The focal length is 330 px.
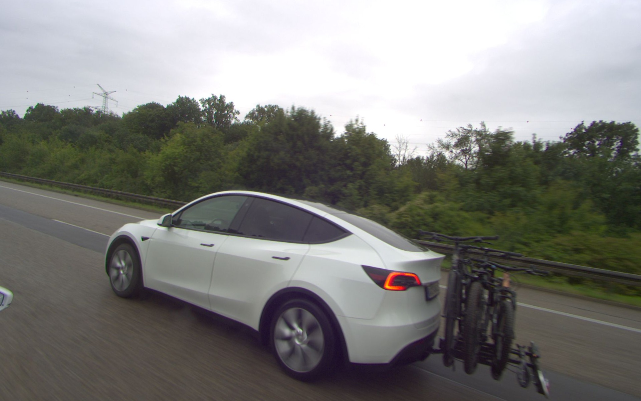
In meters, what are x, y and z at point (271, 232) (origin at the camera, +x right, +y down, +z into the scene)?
(-0.51, 0.22, 3.34)

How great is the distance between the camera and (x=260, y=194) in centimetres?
2164

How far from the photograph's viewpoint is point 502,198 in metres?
17.9

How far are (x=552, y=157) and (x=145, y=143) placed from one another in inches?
2973

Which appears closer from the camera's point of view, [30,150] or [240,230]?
[240,230]

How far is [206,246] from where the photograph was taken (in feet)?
11.9

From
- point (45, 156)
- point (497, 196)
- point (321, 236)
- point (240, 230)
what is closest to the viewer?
point (321, 236)

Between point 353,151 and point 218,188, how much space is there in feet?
32.7

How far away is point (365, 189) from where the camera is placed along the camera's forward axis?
20.5m

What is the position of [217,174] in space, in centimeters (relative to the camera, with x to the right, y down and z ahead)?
(-745, -237, 2349)

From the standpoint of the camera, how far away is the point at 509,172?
62.1 feet

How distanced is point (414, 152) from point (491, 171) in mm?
38013

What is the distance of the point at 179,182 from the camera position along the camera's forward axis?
1070 inches

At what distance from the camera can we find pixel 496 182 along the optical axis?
60.4 feet

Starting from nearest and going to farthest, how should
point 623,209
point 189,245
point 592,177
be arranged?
1. point 189,245
2. point 623,209
3. point 592,177

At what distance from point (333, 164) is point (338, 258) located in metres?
17.9

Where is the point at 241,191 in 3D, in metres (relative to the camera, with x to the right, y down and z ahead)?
(-5.15, -1.10, 21.04)

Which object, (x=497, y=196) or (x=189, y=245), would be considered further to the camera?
(x=497, y=196)

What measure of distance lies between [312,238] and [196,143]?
2596 centimetres

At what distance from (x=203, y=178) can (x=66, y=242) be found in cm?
1663

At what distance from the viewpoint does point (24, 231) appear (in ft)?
26.9

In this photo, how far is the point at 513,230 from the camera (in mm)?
14578

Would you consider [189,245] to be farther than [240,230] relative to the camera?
Yes
